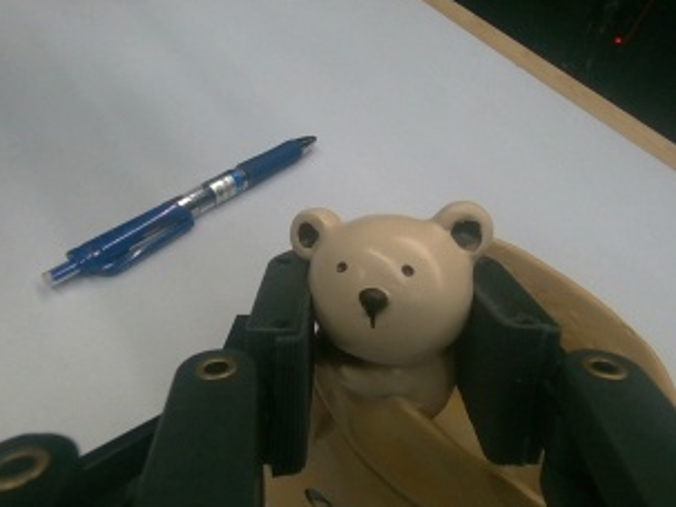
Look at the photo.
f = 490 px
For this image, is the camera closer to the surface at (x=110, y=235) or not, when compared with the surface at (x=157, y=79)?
Yep

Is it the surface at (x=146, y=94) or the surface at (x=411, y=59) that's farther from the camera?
The surface at (x=411, y=59)

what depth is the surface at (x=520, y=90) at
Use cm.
38.6 cm

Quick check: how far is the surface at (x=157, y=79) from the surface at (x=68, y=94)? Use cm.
5.0 cm

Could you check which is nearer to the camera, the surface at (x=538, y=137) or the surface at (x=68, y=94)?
The surface at (x=68, y=94)

